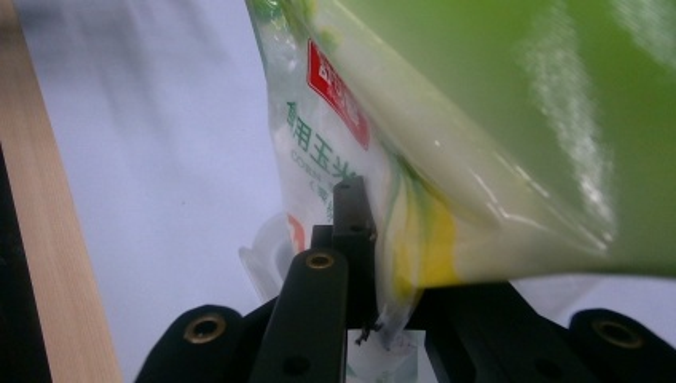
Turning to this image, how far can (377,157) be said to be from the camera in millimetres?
86

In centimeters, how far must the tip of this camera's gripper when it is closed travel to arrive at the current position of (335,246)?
3.3

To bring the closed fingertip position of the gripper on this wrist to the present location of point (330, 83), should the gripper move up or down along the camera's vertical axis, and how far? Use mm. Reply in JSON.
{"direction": "up", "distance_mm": 35}

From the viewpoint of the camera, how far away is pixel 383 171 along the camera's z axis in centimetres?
8.4

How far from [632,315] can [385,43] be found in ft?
1.120

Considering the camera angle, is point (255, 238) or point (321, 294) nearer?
point (321, 294)

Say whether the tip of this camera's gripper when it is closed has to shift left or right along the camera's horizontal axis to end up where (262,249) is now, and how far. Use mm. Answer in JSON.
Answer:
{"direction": "left", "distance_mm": 72}

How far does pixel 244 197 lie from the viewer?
309mm

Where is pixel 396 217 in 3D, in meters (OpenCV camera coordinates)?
(0.012, 0.006, 0.074)

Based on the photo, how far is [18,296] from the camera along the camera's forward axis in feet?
0.937

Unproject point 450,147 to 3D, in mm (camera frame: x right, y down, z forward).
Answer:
(20, -8, 61)

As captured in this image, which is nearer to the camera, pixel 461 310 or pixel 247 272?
pixel 461 310

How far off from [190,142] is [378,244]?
29.7 cm

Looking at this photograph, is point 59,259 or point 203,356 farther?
point 59,259

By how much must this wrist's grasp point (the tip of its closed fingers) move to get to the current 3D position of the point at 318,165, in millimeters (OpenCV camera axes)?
(-15, -15, 5)

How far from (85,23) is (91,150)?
170 millimetres

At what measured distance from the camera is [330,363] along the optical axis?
0.050 metres

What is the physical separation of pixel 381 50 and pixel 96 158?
0.341m

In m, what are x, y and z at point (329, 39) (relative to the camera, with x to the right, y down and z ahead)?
(-0.002, -0.033, 0.074)

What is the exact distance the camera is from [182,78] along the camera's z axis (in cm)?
35.8

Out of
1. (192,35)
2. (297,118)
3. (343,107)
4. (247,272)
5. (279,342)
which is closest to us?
(279,342)

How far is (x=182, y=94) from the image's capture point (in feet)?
1.150

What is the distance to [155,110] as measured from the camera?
0.342 meters

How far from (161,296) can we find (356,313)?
0.817 ft

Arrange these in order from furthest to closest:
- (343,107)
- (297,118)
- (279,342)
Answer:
(297,118), (343,107), (279,342)

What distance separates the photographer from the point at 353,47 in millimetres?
71
